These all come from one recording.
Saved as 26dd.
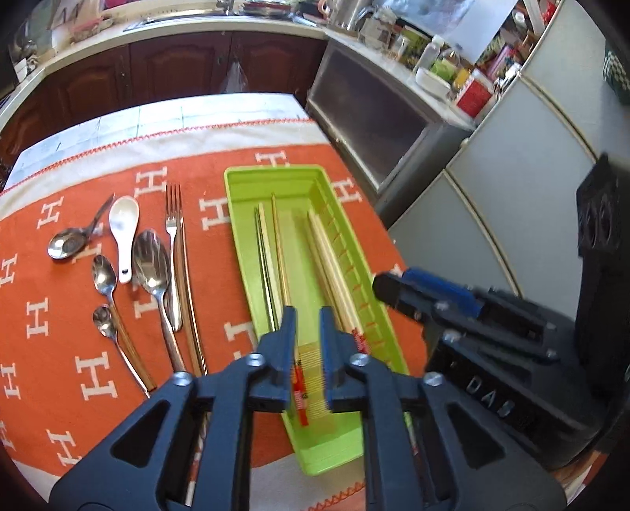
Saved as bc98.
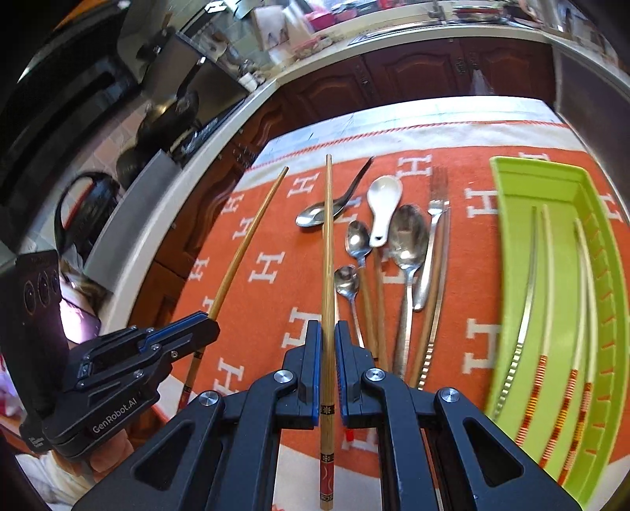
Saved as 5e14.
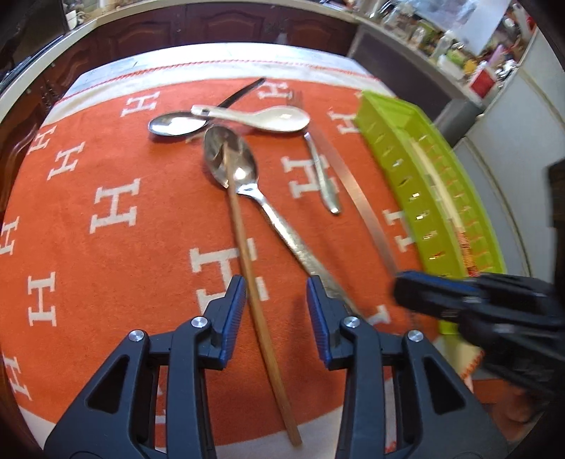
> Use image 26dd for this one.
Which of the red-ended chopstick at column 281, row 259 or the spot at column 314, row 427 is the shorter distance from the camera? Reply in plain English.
The spot at column 314, row 427 is nearer the lens.
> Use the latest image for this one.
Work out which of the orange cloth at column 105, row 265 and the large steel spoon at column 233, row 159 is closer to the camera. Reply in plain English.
The orange cloth is closer.
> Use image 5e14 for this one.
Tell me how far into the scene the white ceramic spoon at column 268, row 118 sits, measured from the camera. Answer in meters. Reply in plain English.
Estimated at 0.207 metres.
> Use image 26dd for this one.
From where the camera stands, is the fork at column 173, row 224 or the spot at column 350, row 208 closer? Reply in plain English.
The fork at column 173, row 224 is closer to the camera.
